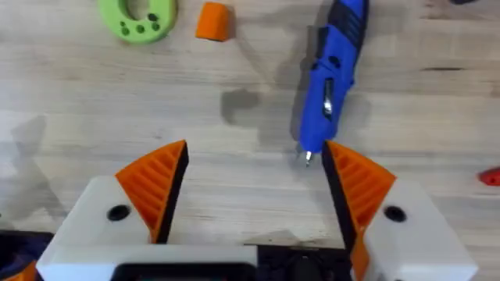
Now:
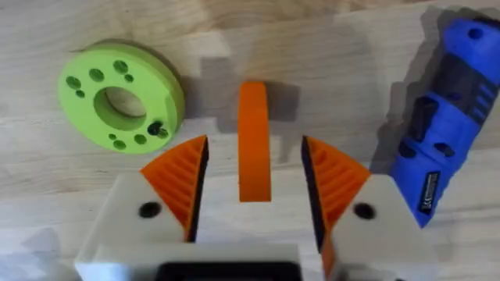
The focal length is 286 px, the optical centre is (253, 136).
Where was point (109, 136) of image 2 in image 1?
[120, 22]
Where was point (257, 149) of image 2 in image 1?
[212, 13]
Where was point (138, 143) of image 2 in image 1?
[138, 32]
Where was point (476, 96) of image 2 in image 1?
[347, 21]
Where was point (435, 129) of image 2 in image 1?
[328, 47]
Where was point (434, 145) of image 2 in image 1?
[329, 58]
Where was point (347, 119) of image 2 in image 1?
[279, 49]
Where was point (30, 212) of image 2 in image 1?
[34, 96]
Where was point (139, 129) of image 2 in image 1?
[141, 20]
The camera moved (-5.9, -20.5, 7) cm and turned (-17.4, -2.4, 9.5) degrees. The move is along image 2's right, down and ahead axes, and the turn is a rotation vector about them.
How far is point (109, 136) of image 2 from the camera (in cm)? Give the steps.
Same point in image 1: (120, 22)
Lens distortion: small
With the camera's turn undone = (120, 22) rotated by (17.4, 2.4, -9.5) degrees = (85, -63)
Shift in y = -63 - 136 = -199 px
Pixels from centre = -63 - 136 = -199 px
Depth = (focal length * move down - pixels from centre * move ahead) / shift = (286 * (-20.5) - (-199) * 7) / (-199) = (-5863 - (-1393)) / (-199) = -4470 / (-199) = 22.5 cm
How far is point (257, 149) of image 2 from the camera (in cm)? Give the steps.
Same point in image 1: (212, 13)
Lens distortion: small
With the camera's turn undone = (212, 13) rotated by (17.4, 2.4, -9.5) degrees = (185, -98)
Shift in y = -98 - 149 = -247 px
Pixels from centre = -98 - 136 = -234 px
Depth = (focal length * move down - pixels from centre * move ahead) / shift = (286 * (-20.5) - (-234) * 7) / (-247) = (-5863 - (-1638)) / (-247) = -4225 / (-247) = 17.1 cm
